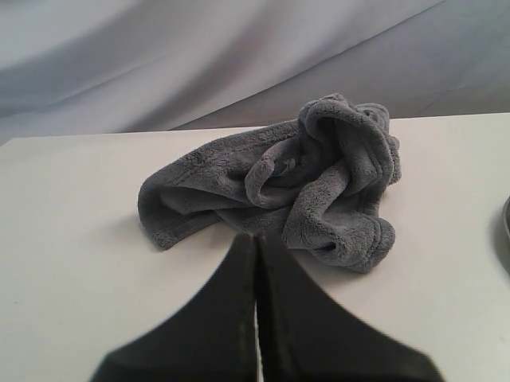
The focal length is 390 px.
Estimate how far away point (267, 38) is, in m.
1.027
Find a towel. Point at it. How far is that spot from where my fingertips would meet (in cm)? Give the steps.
Where the fingertips would meet: at (259, 277), depth ≈ 12.0 cm
Towel: at (303, 178), depth ≈ 44.6 cm
Ahead = object depth - fingertip depth = 44.6 - 12.0 = 32.6 cm
Right of the fingertips ≈ 5.5 cm
Down from the fingertips ≈ -2.6 cm
Distance = sqrt(ahead^2 + right^2 + down^2) = sqrt(32.6^2 + 5.5^2 + (-2.6)^2) = 33.2 cm
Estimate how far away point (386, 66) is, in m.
1.068
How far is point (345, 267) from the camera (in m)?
0.380
